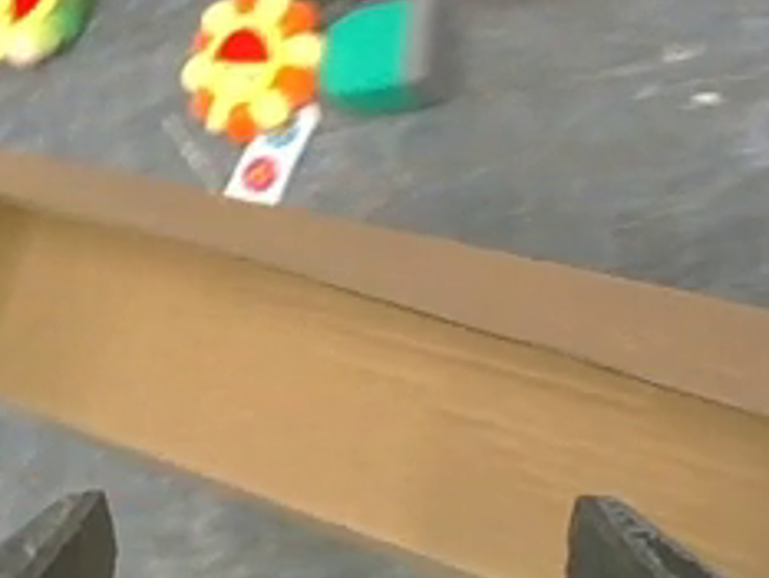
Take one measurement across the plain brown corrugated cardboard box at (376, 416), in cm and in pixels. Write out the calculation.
Physical span: about 6.6 cm
Opposite edges: (351, 533), (417, 236)
Span in pixels = sqrt((417 - 351)^2 + (533 - 236)^2) = 304 px
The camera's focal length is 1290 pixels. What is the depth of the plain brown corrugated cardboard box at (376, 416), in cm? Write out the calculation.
Depth = focal length * physical span / span in pixels = 1290 * 6.6 / 304 = 28.0 cm
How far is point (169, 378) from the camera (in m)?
0.311
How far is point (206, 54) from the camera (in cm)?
57.8
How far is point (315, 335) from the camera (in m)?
0.293
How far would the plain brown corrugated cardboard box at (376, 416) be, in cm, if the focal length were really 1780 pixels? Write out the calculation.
Depth = focal length * physical span / span in pixels = 1780 * 6.6 / 304 = 38.6 cm
